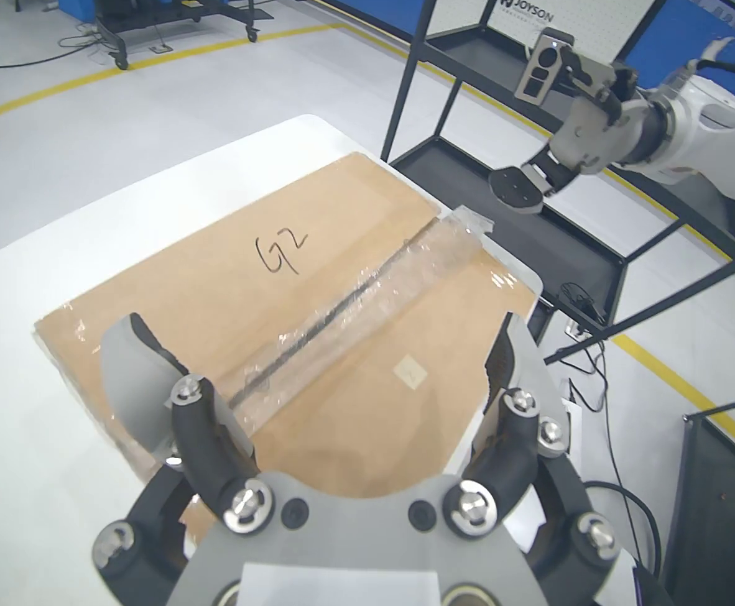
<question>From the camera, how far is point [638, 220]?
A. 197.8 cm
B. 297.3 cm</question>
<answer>A</answer>
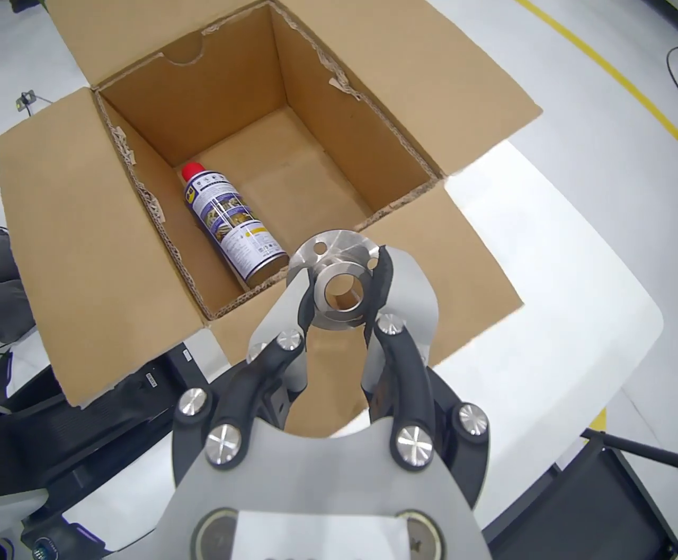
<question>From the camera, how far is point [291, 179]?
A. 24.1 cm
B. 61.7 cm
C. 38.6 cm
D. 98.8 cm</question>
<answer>C</answer>
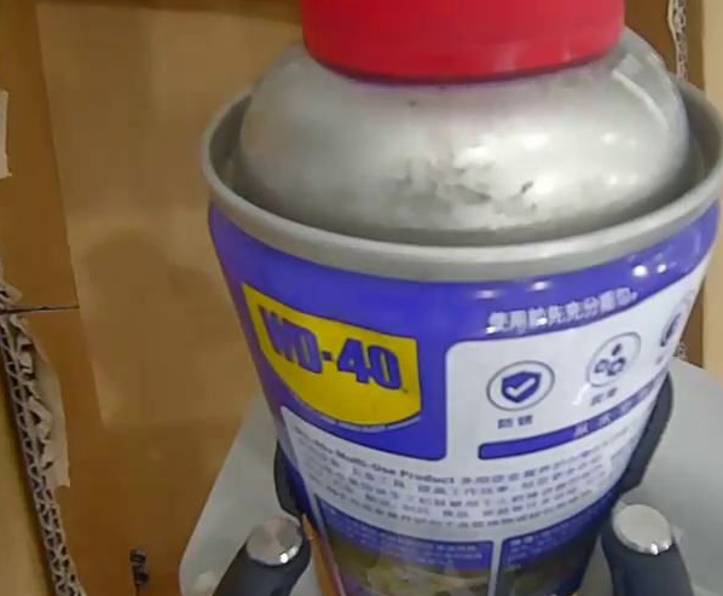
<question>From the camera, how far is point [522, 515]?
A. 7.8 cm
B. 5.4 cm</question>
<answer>A</answer>
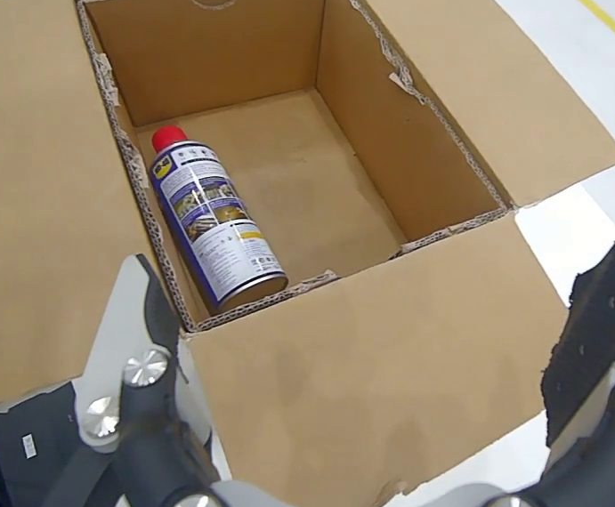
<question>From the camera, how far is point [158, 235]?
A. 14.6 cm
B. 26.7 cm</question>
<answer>B</answer>
